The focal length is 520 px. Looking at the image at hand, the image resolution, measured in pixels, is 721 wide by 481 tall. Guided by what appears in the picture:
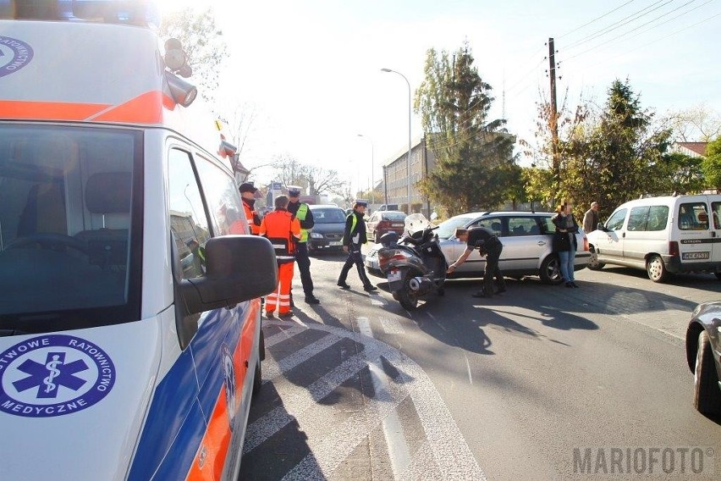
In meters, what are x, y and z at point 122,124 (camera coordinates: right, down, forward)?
(-0.90, -0.44, 1.98)

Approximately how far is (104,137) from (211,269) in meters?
0.66

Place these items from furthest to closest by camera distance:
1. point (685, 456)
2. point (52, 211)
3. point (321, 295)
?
point (321, 295) > point (685, 456) > point (52, 211)

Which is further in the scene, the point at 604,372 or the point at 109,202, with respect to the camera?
the point at 604,372

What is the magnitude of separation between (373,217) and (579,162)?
34.3 ft

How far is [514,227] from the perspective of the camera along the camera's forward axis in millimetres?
11172

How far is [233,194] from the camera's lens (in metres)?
4.36

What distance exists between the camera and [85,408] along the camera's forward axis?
1376 millimetres

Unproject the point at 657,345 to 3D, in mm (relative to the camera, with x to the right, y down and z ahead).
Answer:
(3687, 1296, 6477)

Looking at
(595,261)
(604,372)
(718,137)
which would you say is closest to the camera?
(604,372)

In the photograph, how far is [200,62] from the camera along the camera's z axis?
85.6 ft

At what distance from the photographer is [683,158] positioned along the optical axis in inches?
1415

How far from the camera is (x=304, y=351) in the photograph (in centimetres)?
624

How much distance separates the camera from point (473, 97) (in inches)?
1668

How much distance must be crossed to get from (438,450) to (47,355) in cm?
288

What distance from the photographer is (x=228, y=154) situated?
14.9ft

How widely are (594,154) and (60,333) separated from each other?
20.0 meters

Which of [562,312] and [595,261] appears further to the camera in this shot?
[595,261]

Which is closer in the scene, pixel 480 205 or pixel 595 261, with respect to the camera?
pixel 595 261

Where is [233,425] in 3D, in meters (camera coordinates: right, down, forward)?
(-0.58, 0.84, 2.38)

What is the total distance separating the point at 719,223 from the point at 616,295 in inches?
117

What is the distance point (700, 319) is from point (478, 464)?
7.28 ft

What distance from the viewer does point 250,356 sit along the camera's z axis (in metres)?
3.65
